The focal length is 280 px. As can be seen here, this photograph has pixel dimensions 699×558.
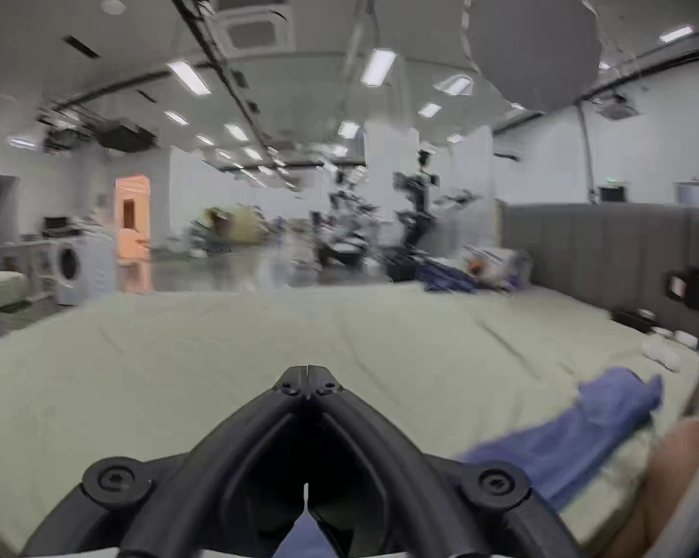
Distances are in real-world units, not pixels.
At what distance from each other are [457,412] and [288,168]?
8.102 meters

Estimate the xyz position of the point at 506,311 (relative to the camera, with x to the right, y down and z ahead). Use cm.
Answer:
(52.2, 11.7, 83.0)

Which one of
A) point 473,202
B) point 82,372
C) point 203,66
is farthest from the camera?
point 203,66

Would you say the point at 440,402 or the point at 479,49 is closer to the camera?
the point at 440,402

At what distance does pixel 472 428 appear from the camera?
0.362 metres

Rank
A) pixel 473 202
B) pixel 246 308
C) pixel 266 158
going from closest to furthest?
pixel 246 308 → pixel 473 202 → pixel 266 158

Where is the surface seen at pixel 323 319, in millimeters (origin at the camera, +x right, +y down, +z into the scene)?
(-84, 135, 904)

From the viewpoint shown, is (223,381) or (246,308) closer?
(223,381)

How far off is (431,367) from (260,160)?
822.2 cm

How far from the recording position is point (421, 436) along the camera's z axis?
362mm

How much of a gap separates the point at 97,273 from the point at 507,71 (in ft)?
12.055

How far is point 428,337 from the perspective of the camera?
0.717m

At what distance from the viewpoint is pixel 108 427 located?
0.295 m

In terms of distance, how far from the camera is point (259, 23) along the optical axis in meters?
2.127

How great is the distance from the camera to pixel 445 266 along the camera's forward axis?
1.235m

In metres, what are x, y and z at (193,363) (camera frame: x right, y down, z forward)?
(-0.360, 0.211, 0.569)

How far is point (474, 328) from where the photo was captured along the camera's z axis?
74.1 cm

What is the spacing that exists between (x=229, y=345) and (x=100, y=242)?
8.216ft

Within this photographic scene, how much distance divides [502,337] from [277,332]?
627 millimetres

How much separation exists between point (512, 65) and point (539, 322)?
4.338 ft

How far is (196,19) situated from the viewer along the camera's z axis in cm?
205.8

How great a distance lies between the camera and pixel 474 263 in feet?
3.897

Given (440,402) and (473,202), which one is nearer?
(440,402)
